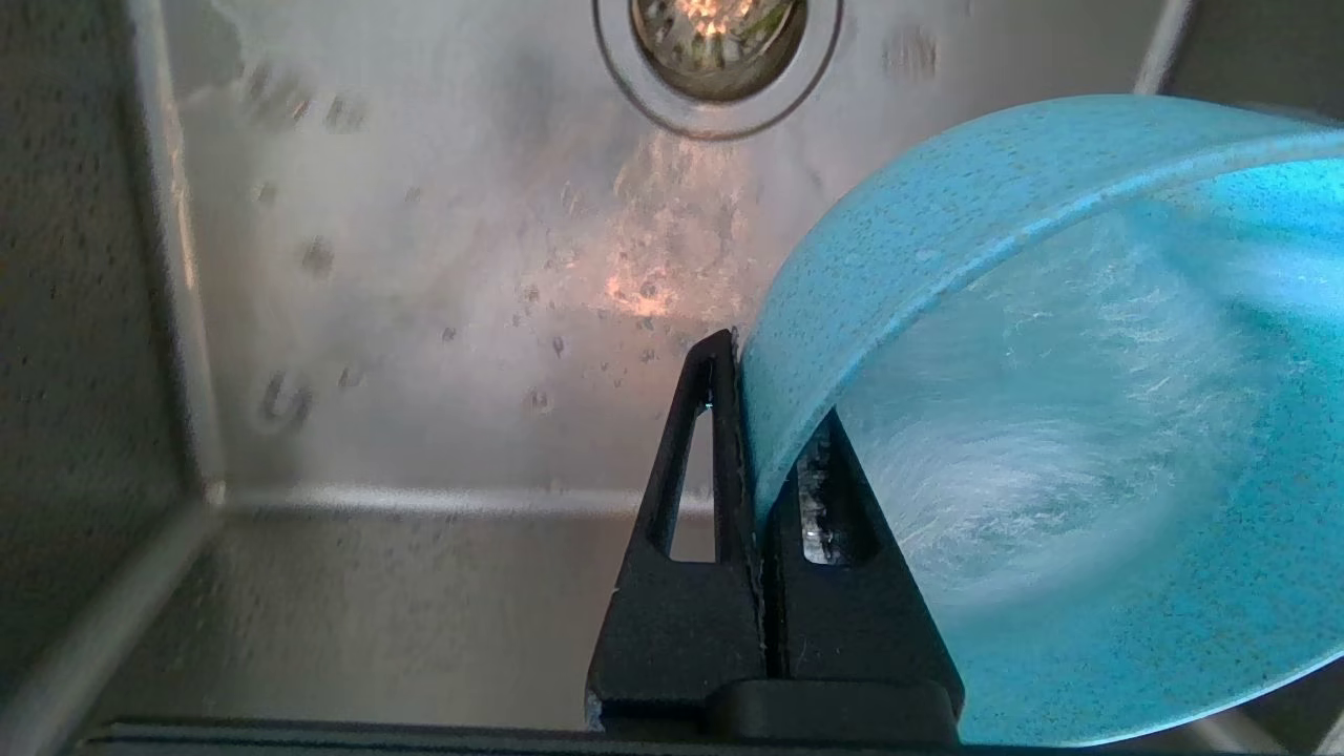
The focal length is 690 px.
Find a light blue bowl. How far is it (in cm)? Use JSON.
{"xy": [1163, 612], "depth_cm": 13.6}
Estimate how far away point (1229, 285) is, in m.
0.125
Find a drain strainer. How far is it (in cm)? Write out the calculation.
Position in the image: (716, 61)
Edges: (611, 69), (821, 69)
Size in pixels = 821 - 611 = 210 px
Physical size: about 11.0 cm
Distance = focal length * physical size / size in pixels = 690 * 11.0 / 210 = 36.1 cm
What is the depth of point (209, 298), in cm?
33.2
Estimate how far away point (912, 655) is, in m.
0.073
